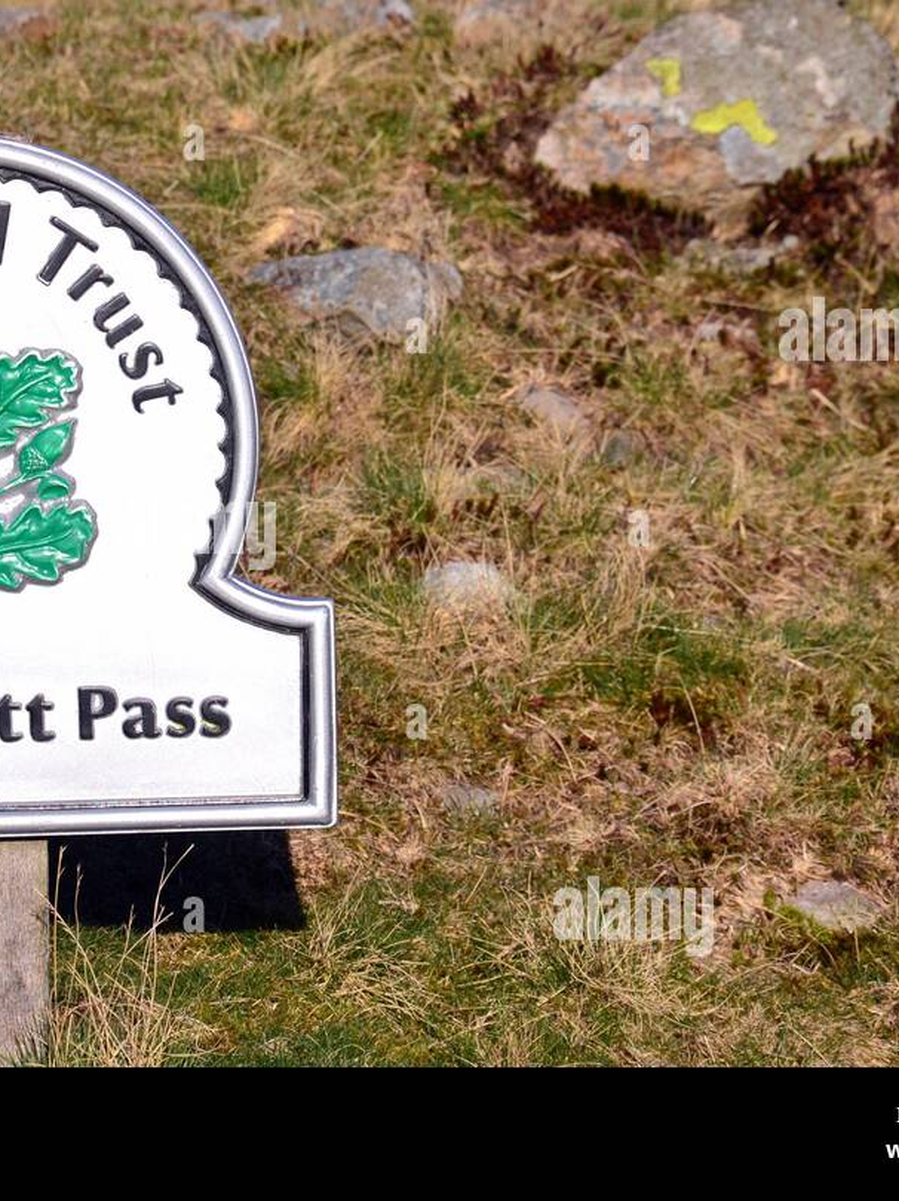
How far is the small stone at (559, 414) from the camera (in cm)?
744.9
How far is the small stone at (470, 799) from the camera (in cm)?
600.8
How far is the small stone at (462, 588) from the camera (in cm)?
660.2
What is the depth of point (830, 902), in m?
5.695
